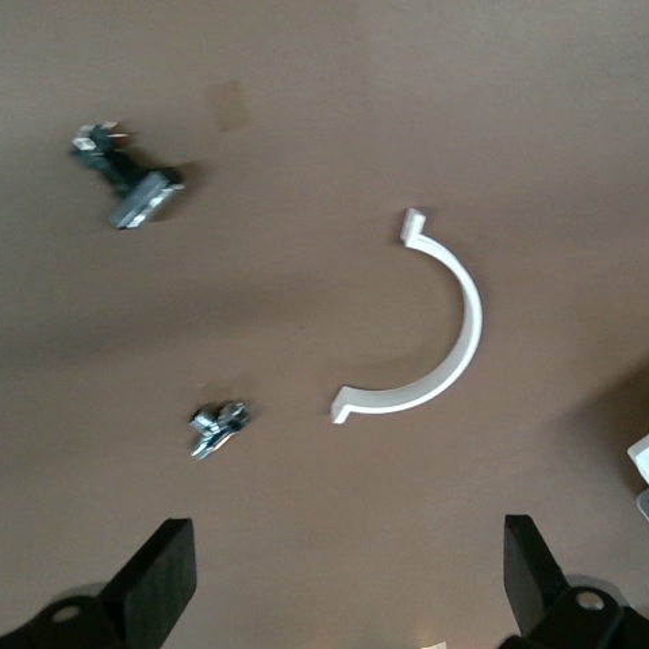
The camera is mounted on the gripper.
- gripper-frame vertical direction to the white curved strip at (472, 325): up
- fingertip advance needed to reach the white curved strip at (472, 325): 27.8 cm
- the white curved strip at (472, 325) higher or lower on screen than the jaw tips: higher
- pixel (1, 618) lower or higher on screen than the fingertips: lower
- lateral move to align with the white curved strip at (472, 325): 8.2 cm to the right
